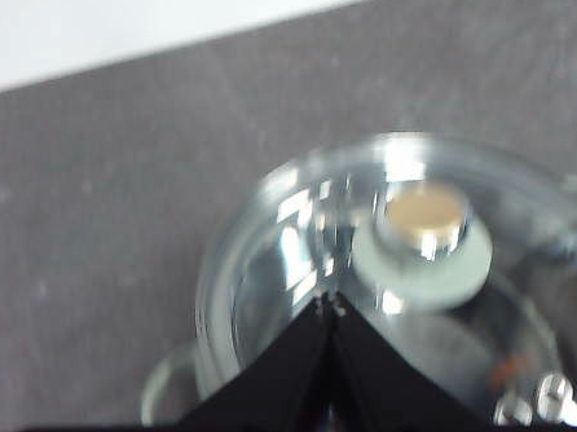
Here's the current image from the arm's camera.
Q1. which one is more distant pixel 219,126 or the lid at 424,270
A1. pixel 219,126

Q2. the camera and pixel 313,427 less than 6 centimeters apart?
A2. no

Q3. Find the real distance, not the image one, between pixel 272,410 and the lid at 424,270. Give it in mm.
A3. roughly 200 millimeters

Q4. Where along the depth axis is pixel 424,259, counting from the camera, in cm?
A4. roughly 26.6 centimeters

